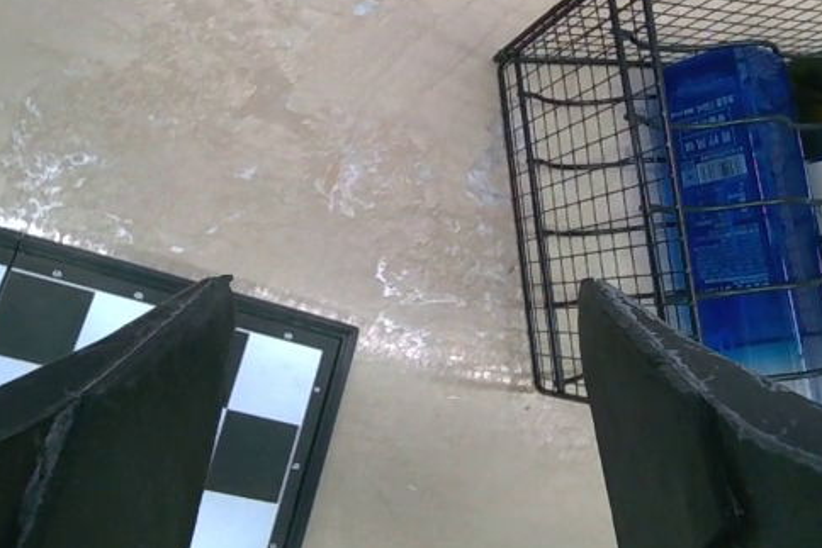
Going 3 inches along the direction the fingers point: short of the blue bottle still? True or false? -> true
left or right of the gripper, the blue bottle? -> right
